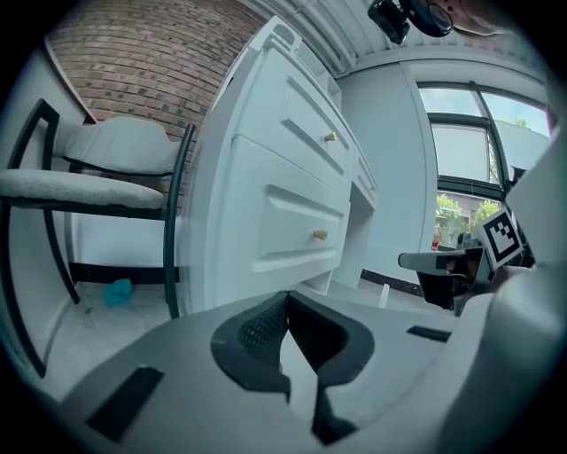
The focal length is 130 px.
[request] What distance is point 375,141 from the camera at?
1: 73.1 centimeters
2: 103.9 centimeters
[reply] 2
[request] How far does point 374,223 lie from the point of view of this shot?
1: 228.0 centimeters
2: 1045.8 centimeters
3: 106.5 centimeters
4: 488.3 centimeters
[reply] 3
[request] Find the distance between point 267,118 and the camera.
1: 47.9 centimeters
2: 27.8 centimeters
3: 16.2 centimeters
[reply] 3
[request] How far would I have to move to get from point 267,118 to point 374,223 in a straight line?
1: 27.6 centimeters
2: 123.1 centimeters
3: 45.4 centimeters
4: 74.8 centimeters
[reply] 2
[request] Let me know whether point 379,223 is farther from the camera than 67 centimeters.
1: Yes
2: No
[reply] 1
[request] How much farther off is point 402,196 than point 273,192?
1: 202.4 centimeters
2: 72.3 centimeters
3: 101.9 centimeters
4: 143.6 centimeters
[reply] 2
